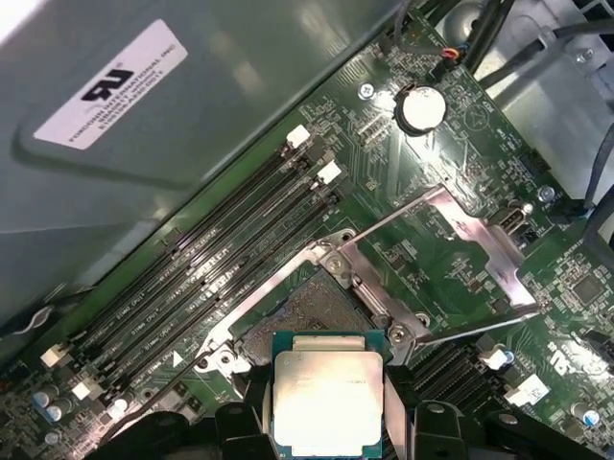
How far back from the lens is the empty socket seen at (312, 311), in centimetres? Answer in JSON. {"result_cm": 18.5}
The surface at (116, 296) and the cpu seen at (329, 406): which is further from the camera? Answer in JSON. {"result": "surface at (116, 296)"}
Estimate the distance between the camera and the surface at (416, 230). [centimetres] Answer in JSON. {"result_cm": 18.7}
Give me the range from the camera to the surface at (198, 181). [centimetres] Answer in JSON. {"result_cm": 17.5}
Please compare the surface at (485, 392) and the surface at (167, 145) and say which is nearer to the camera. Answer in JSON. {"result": "surface at (167, 145)"}
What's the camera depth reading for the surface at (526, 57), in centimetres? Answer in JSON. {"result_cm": 19.7}
